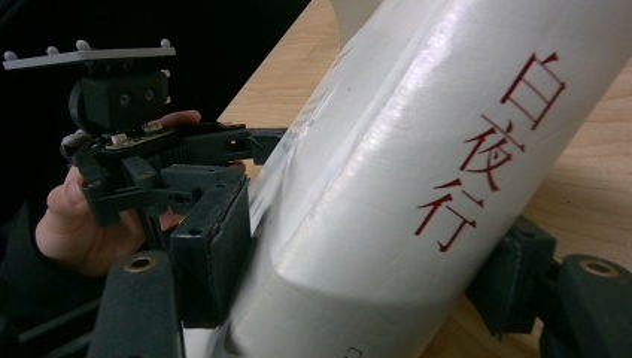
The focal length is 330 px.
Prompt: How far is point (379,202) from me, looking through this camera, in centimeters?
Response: 6.4 cm.

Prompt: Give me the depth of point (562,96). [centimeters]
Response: 6.1 cm.

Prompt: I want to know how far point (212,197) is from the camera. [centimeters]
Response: 8.4 cm.

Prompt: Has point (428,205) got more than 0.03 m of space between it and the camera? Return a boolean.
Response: True

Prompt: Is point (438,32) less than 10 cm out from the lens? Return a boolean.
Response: True

